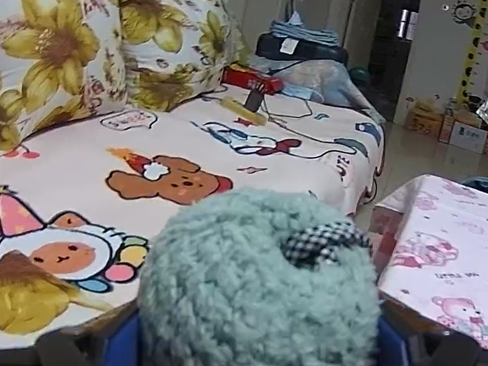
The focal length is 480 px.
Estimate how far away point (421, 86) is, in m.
3.549
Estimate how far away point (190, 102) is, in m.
1.368
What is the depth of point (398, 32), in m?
3.909
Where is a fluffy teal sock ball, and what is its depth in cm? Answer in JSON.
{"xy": [255, 309], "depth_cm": 10.1}
